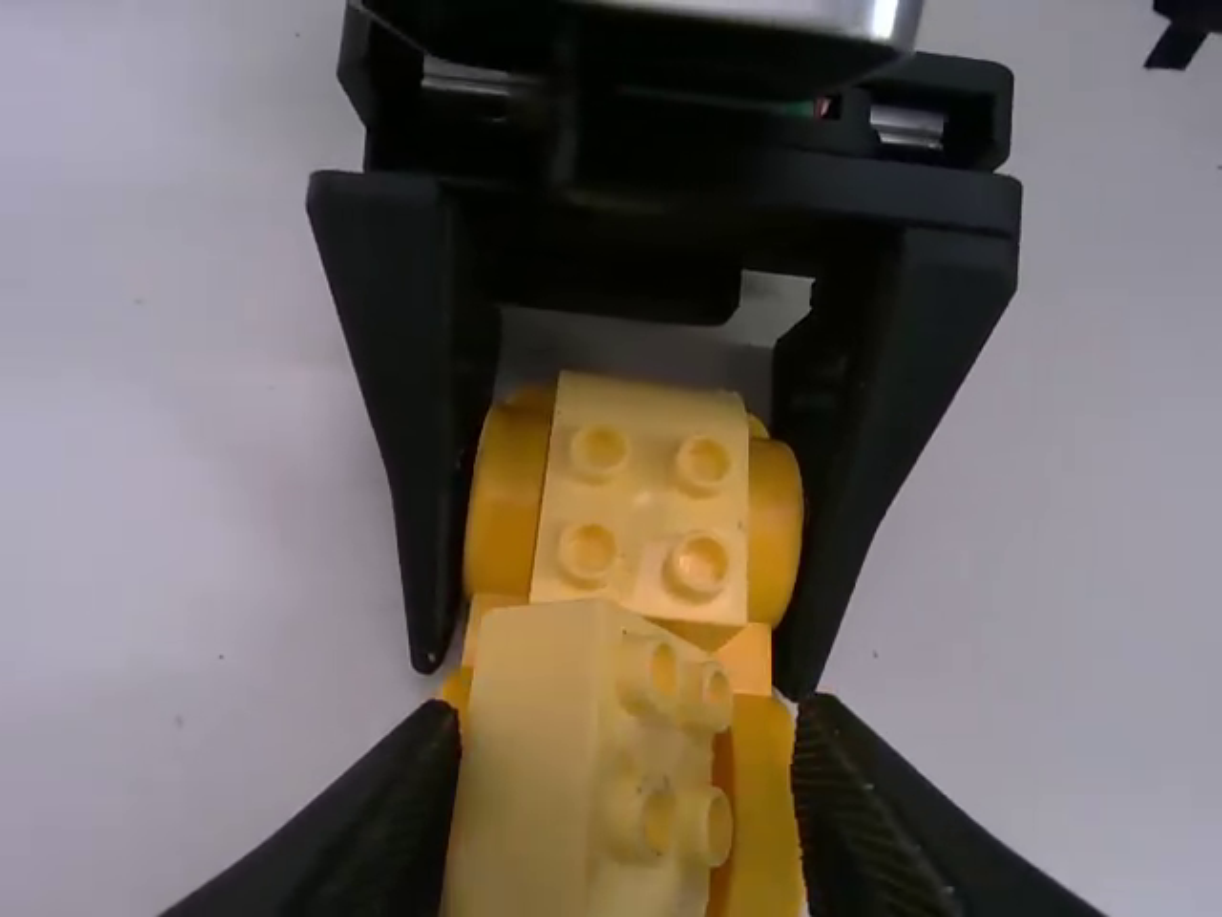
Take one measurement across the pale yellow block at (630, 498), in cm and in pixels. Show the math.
Actual size ≈ 3.2 cm
Opposite edges: (544, 487), (747, 513)
Size in the image = sqrt((747 - 544)^2 + (513 - 487)^2) = 205 px
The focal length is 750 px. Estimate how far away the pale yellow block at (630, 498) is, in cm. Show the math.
Depth = focal length * actual size / size in the image = 750 * 3.2 / 205 = 11.7 cm
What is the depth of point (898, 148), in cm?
11.1
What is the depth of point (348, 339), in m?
0.106
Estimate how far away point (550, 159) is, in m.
0.103
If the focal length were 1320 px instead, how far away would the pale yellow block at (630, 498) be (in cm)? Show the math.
Depth = focal length * actual size / size in the image = 1320 * 3.2 / 205 = 20.6 cm
